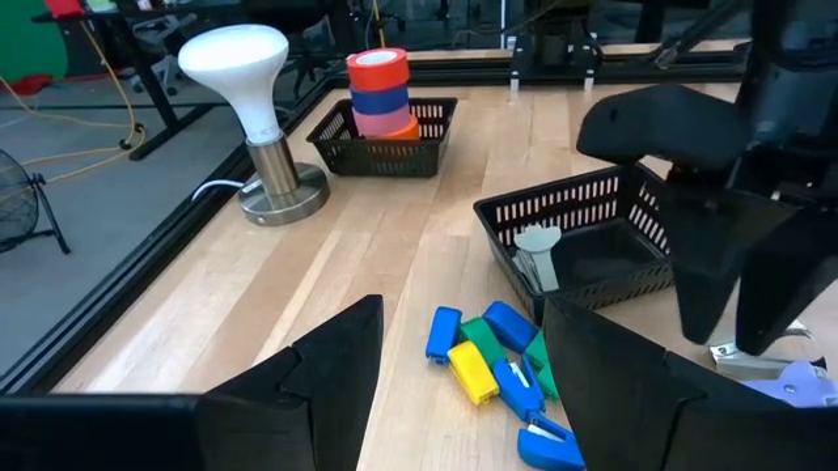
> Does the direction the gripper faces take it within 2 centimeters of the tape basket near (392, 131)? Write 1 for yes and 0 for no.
0
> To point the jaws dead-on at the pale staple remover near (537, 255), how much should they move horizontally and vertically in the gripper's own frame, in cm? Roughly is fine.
right 8; down 6
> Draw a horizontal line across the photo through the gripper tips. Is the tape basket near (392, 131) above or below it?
above
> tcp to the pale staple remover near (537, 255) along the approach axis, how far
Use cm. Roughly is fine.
20
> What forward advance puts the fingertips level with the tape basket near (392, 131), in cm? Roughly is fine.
38
